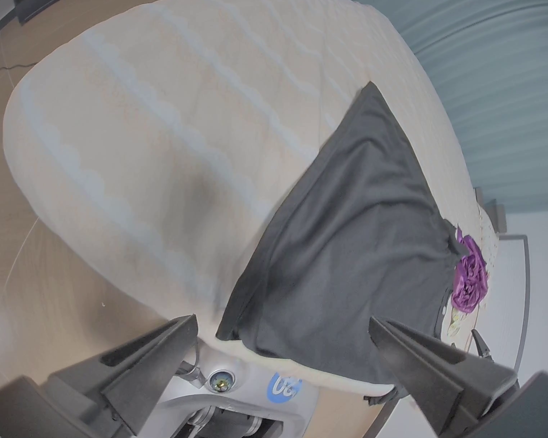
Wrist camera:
Depth of point <286, 318> from the viewer in millimeters? Number only. 152
Give the depth of point <321, 220> relative to the camera. Measure in millimeters. Number only. 178
Which lies at a shorter distance from the camera: point <260, 77> or point <217, 212>? point <217, 212>
Which is the more distant of point <398, 213> and point <416, 136>? point <416, 136>
How much is the distance from point <402, 251> to point <217, 212> in millimeters? Number only. 272
Range to point <402, 251> in millimeters? Number only. 251
